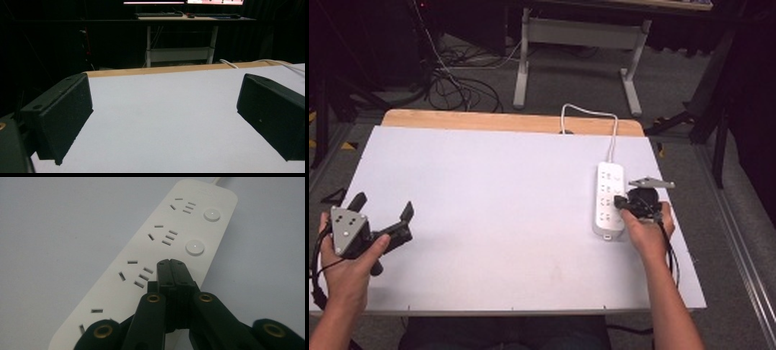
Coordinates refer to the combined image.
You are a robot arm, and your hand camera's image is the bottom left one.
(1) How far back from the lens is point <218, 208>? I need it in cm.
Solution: 14.9 cm
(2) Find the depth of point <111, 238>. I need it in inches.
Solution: 6.8 in
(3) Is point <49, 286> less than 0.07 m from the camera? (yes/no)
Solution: no
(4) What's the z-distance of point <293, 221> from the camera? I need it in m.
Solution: 0.181 m
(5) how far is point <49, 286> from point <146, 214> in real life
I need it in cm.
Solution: 13.0 cm
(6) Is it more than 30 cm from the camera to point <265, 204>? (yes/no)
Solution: no
